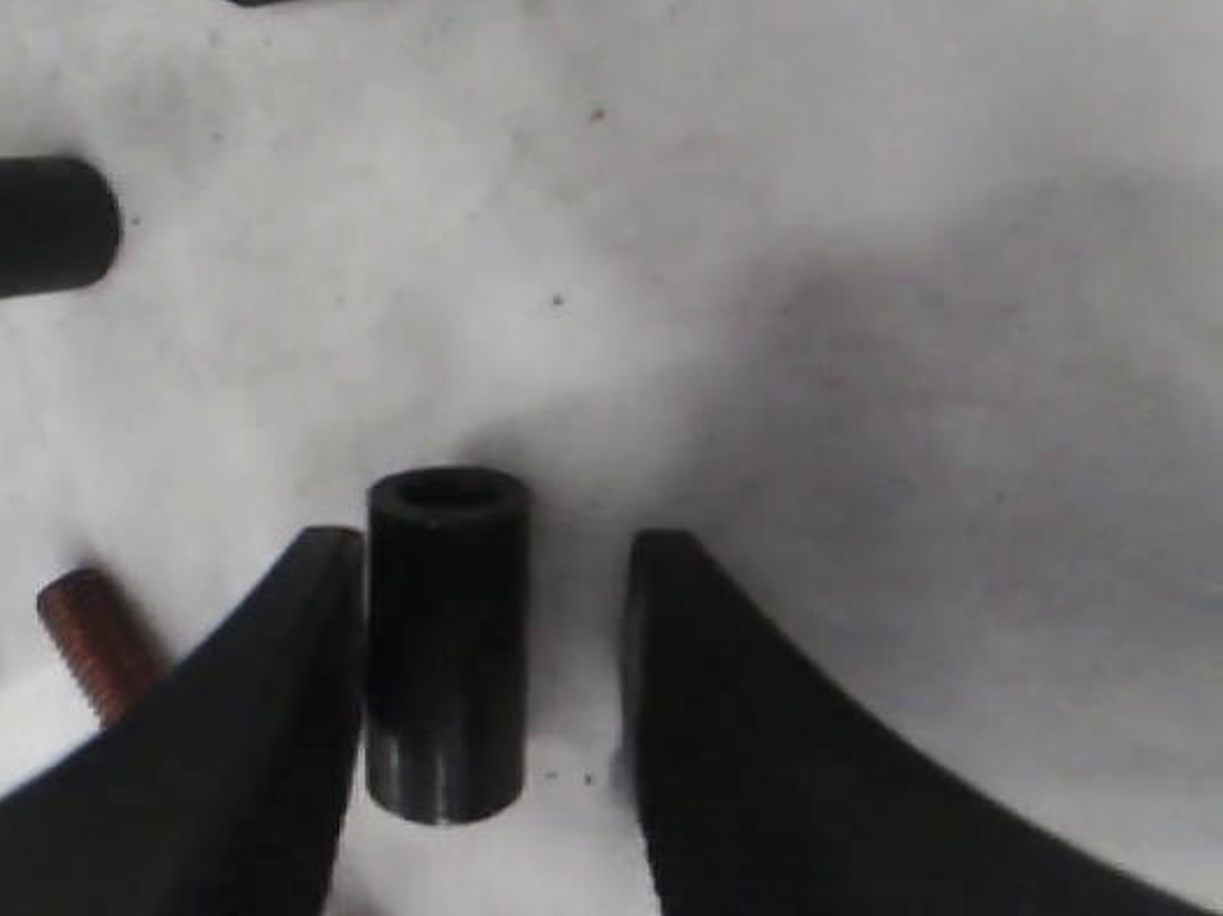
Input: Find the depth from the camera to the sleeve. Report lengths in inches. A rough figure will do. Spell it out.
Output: Five inches
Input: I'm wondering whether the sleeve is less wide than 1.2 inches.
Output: Yes
